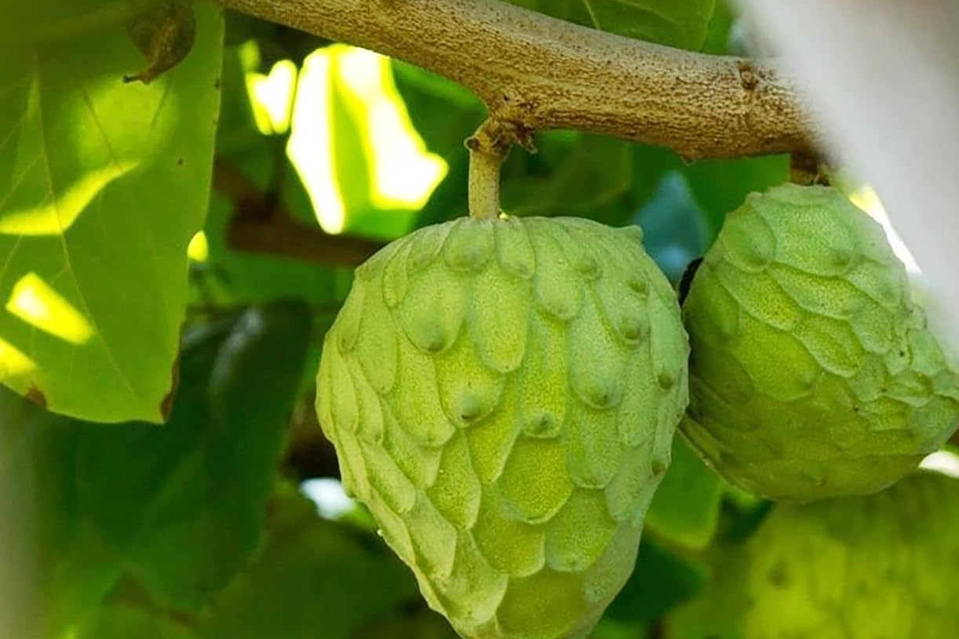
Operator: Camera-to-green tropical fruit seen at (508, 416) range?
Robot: 64.2 cm
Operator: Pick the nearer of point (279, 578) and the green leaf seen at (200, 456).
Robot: The green leaf seen at (200, 456)
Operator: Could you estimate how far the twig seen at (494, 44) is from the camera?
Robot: 66.0 cm
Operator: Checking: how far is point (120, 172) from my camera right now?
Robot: 79.5 cm
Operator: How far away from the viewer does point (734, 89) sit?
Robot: 67.5 cm
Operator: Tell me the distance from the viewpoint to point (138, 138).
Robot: 79.0 cm
